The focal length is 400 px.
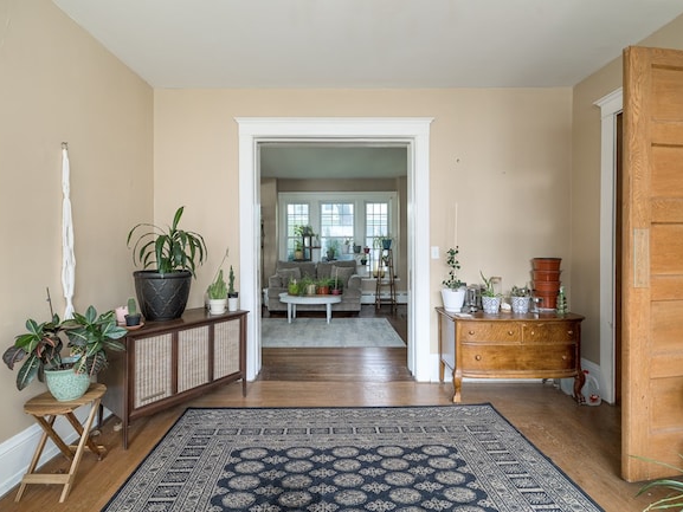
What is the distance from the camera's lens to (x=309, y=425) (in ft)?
9.10

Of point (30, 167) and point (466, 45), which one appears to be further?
point (466, 45)

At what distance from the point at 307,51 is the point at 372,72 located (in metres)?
0.63

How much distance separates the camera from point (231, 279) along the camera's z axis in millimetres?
3434

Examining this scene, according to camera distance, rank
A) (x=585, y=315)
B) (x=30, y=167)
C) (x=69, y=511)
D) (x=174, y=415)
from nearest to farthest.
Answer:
(x=69, y=511), (x=30, y=167), (x=174, y=415), (x=585, y=315)

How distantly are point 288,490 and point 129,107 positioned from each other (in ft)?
10.2

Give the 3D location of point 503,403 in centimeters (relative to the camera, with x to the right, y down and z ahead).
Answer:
(130, 118, 323)

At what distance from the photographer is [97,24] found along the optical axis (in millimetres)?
2670

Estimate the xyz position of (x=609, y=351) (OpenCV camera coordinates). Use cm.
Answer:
(213, 76, 324)

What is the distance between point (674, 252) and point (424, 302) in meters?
1.92

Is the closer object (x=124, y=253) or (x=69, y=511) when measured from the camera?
(x=69, y=511)

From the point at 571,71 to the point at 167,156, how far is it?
11.9 feet

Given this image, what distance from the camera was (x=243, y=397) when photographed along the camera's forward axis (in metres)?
3.31

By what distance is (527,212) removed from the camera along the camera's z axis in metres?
3.75

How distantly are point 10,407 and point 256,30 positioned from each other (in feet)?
8.89

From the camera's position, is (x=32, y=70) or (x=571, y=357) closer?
(x=32, y=70)

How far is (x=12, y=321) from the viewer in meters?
2.13

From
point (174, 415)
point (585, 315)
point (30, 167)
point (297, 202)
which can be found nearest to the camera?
point (30, 167)

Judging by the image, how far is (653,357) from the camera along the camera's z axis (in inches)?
82.5

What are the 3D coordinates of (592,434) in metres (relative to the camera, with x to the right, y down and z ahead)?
(1.67, 1.19, 2.70)

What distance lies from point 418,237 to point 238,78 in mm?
2130

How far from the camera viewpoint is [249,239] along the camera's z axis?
3.70m

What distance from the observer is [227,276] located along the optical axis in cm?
372
